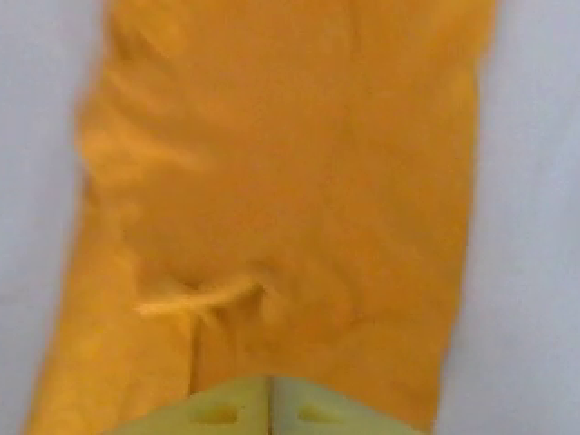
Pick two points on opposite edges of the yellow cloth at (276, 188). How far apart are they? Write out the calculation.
Real span ≈ 22.0 cm
Endpoints: (81, 154), (467, 222)
Span in pixels = √((467 − 81)² + (222 − 154)²) = 392 px
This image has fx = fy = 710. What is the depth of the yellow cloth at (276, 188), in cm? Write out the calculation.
Distance from the camera = focal length × real span / span in pixels = 710 × 22.0 / 392 = 39.8 cm
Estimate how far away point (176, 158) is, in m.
0.41
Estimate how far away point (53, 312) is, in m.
0.41
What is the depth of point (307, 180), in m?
0.39
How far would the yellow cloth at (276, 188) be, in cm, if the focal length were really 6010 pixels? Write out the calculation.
Distance from the camera = focal length × real span / span in pixels = 6010 × 22.0 / 392 = 337.3 cm
